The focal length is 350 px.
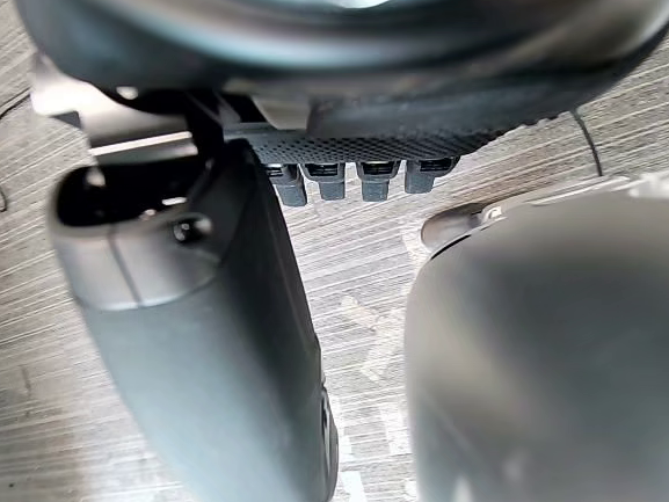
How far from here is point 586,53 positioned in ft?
0.16

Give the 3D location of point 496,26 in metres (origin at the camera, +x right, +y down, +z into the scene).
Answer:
(0.021, -0.029, 0.045)

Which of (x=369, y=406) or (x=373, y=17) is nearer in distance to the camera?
(x=373, y=17)

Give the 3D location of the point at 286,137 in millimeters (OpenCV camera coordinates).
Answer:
(-10, -23, 75)

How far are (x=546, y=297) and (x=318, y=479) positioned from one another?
0.11 m

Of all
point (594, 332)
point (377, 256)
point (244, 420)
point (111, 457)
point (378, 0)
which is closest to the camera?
point (378, 0)

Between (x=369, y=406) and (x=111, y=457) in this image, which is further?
(x=111, y=457)

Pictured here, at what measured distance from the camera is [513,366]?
127 millimetres

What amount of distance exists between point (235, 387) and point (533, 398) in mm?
106

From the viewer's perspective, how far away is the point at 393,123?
6.5 cm

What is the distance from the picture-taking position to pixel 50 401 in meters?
0.95

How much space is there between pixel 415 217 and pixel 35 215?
2.908 ft

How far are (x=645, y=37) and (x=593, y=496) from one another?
0.12 m

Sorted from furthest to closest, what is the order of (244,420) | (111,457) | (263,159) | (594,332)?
(111,457), (594,332), (263,159), (244,420)

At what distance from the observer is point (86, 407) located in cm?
91.3

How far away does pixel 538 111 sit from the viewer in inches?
2.37

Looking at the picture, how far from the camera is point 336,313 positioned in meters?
0.68

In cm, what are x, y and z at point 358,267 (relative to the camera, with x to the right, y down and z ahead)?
(4.6, 3.2, 65.7)

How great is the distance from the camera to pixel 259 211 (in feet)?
0.21

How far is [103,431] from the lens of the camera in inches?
35.76

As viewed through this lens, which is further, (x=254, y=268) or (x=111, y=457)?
(x=111, y=457)

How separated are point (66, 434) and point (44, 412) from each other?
0.09 m

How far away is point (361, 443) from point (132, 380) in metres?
0.76
